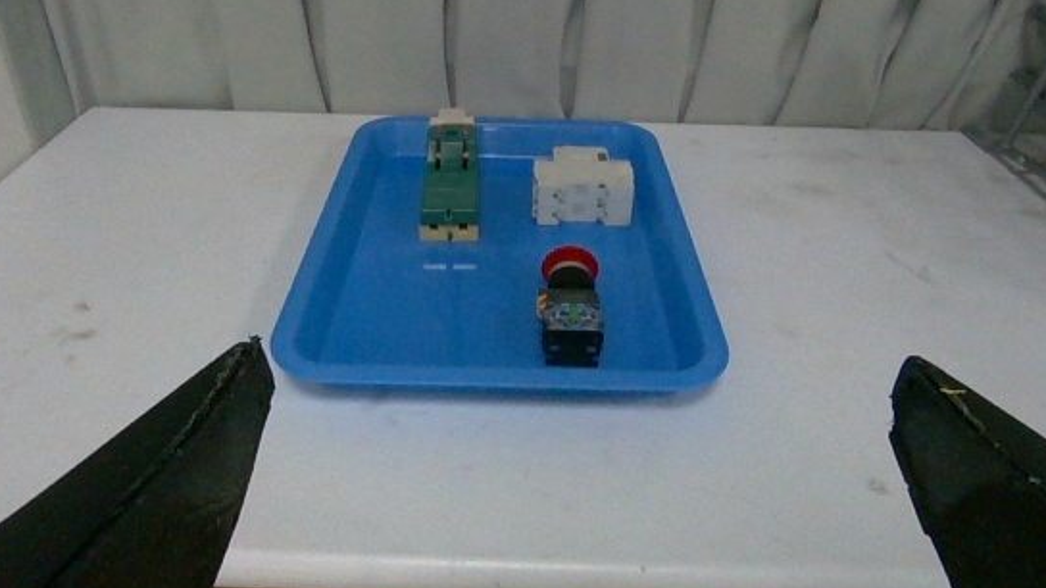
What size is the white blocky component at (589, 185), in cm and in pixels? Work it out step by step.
Physical span ≈ 7.4 cm
Opposite edges: (535, 184), (633, 187)
Span in the image = √((633 − 535)² + (187 − 184)²) = 98 px
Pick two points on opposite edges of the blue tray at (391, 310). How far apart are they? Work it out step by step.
Physical span ≈ 25.9 cm
Opposite edges: (306, 252), (696, 258)
Span in the image = √((696 − 306)² + (258 − 252)²) = 390 px
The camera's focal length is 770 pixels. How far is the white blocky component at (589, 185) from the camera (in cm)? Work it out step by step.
Distance = focal length × physical span ÷ span in the image = 770 × 7.4 ÷ 98 = 58.1 cm
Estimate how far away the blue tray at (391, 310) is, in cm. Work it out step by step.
Distance = focal length × physical span ÷ span in the image = 770 × 25.9 ÷ 390 = 51.1 cm
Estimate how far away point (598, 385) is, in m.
0.415
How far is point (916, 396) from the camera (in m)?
0.095
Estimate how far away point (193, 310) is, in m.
0.504
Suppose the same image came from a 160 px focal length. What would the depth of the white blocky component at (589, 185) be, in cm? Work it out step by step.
Distance = focal length × physical span ÷ span in the image = 160 × 7.4 ÷ 98 = 12.1 cm
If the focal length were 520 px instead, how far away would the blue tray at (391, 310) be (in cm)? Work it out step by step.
Distance = focal length × physical span ÷ span in the image = 520 × 25.9 ÷ 390 = 34.5 cm
